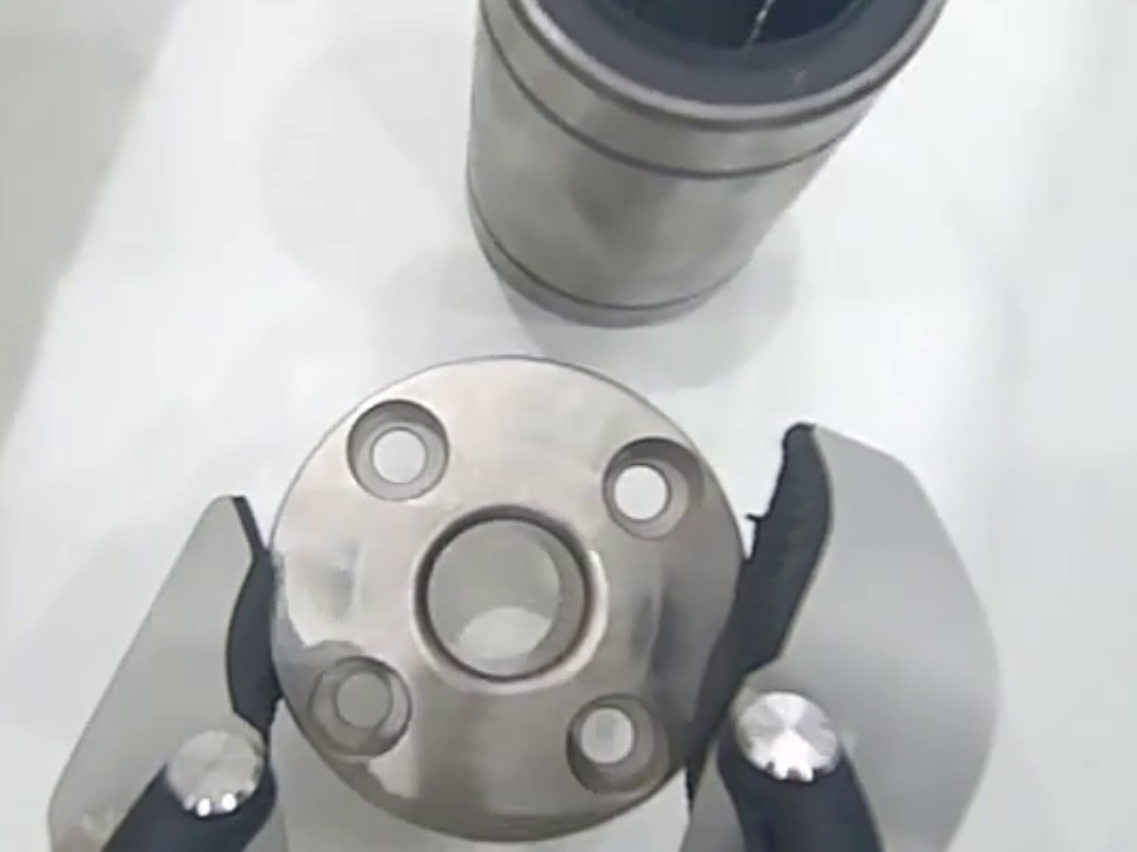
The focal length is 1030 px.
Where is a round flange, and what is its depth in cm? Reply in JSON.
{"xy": [573, 524], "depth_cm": 11.5}
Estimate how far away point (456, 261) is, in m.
0.175
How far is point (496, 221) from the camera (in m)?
0.158
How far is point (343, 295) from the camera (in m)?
0.174
